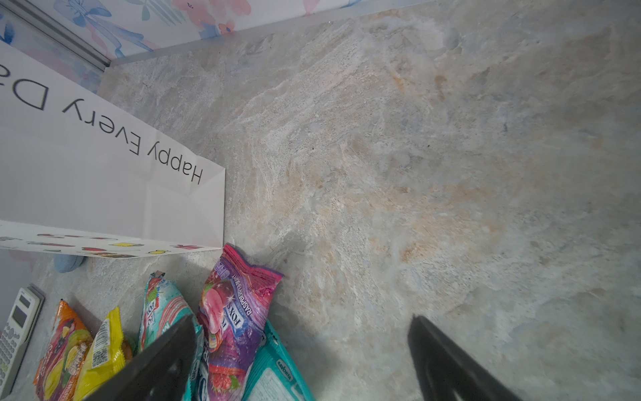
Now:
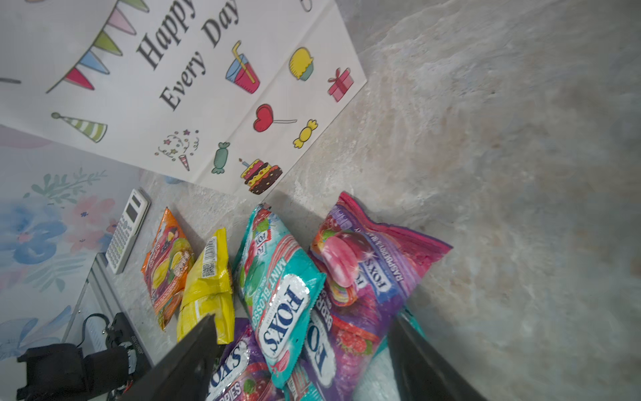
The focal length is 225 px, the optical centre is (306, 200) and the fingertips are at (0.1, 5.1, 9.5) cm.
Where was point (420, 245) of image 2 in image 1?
[265, 280]
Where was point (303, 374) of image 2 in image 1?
out of view
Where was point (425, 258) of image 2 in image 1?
[265, 290]
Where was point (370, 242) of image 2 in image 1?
[233, 286]
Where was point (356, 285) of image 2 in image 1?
[222, 329]
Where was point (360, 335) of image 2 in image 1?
[225, 373]
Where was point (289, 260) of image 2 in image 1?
[172, 323]
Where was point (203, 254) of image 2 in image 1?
[94, 341]
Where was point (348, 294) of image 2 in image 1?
[216, 339]
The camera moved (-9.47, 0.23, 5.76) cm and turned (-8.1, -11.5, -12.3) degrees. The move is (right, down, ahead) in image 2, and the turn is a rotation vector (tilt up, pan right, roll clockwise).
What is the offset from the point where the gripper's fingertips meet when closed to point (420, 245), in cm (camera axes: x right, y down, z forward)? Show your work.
In image 1: (265, 280)
Lens distortion: small
Corrected for the turn = (265, 280) rotated by (8.1, 11.5, 12.3) degrees = (299, 239)
Shift in x = 299 − 420 = -121 px
Pixels from centre = 299 − 306 = -7 px
Depth = (focal length × move right − pixels from centre × move ahead) / shift = (225 × (-9.47) − (-7) × 5.76) / (-121) = (-2130.75 − (-40.32)) / (-121) = -2090.43 / (-121) = 17.3 cm
Right of the camera ≈ 8.8 cm
Down from the camera ≈ 3.2 cm
Offset = (right, down, depth) − fingertips = (8.8, 3.2, 17.3) − (0.1, 5.1, 9.5) = (8.7, -1.9, 7.8) cm
Between the fingers? no
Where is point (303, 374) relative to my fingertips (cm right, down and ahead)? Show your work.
In image 1: out of view, so can't triangulate
Depth by eye ≈ 22.1 cm
Right of the camera ≈ -0.3 cm
Down from the camera ≈ 15.9 cm
Offset = (right, down, depth) − fingertips = (-0.3, 15.9, 22.1) − (0.1, 5.1, 9.5) = (-0.4, 10.8, 12.6) cm
Between the fingers? no
